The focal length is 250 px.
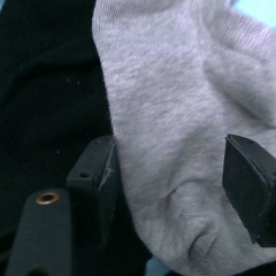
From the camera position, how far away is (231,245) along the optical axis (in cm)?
9.4

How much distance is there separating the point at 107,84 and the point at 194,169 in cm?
5.1

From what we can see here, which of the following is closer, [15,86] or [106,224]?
[106,224]

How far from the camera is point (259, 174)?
0.07 metres

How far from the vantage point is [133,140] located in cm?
10.0

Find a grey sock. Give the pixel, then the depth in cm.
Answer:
(191, 103), 10.7 cm

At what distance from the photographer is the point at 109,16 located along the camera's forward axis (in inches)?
3.84

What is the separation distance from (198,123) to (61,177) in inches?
2.49

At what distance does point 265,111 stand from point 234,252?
0.187ft

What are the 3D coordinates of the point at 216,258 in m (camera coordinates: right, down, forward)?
(0.030, 0.046, 0.094)

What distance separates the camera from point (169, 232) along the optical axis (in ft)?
0.32

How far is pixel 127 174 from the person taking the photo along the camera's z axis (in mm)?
98

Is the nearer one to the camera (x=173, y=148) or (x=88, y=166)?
(x=88, y=166)

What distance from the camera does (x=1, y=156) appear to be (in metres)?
0.10

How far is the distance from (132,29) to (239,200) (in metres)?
0.08

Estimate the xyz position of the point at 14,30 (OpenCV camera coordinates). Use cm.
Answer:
(-5.2, -4.5, 10.7)

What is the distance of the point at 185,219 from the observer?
9.8cm
